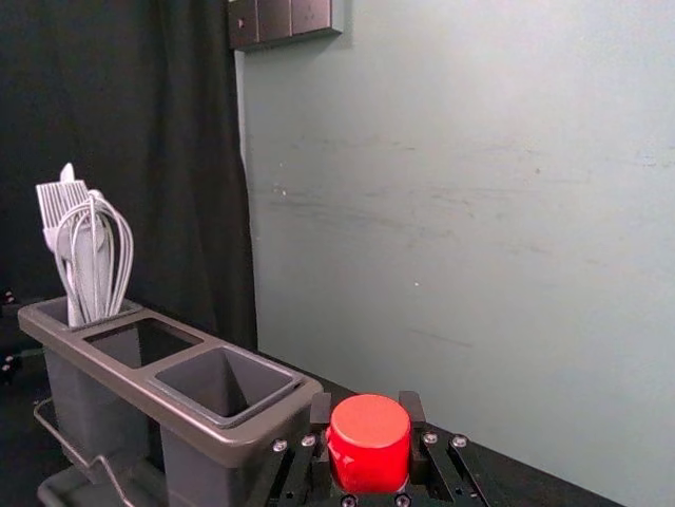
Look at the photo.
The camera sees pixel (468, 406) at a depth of 727 mm.
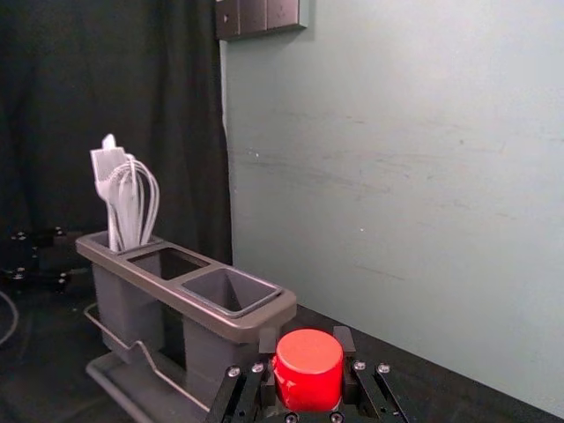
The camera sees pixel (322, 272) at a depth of 874 mm.
